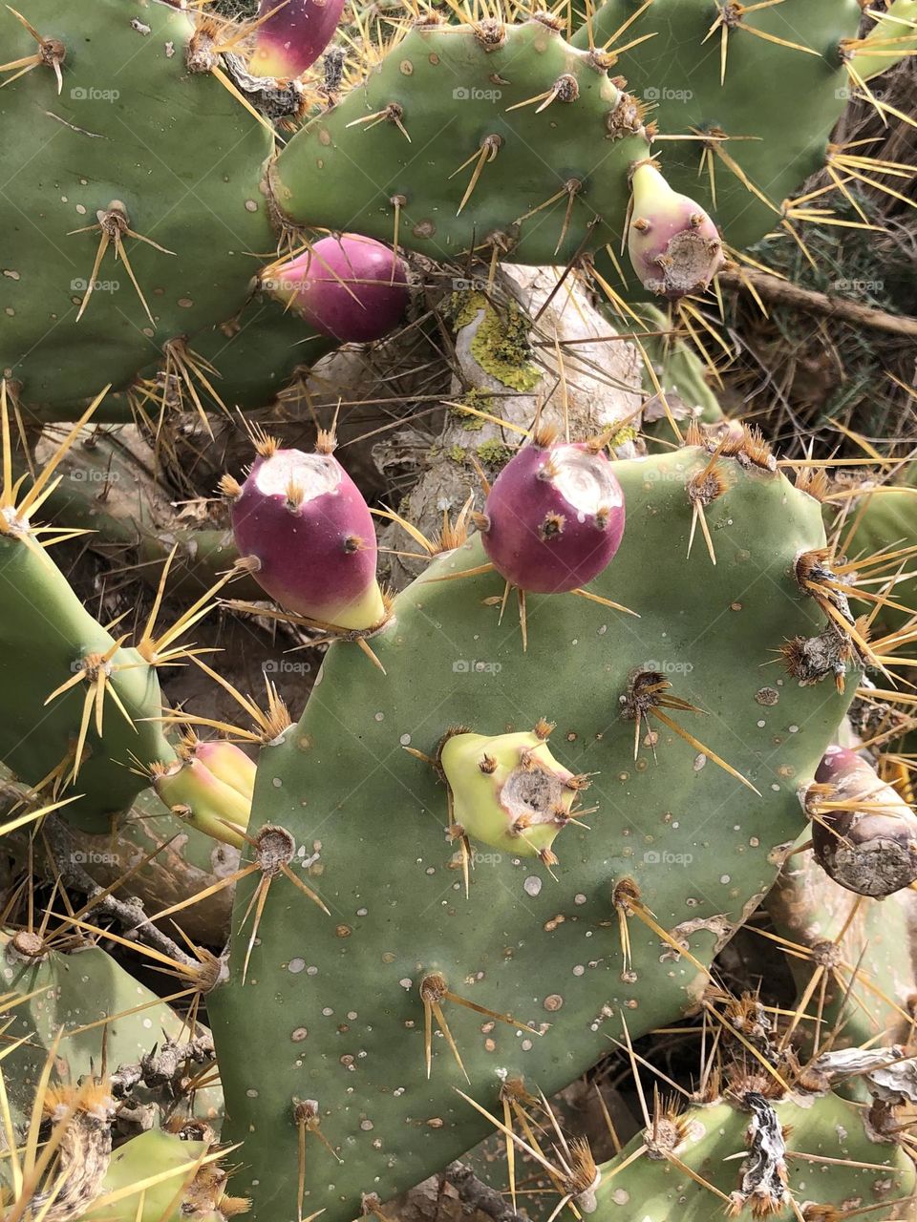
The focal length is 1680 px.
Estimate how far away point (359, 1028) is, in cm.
56.1
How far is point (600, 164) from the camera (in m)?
0.625
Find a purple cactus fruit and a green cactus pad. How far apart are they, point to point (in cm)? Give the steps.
Purple cactus fruit: pixel (309, 537), depth ≈ 50.6 cm
Green cactus pad: pixel (455, 134), depth ≈ 62.0 cm
Difference across the image ≈ 16.0 cm
Depth difference = 62.0 - 50.6 = 11.4 cm
Distance = √(difference across the image² + depth difference²) = √(16.0² + 11.4²) = 19.6 cm
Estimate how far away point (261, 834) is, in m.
0.542
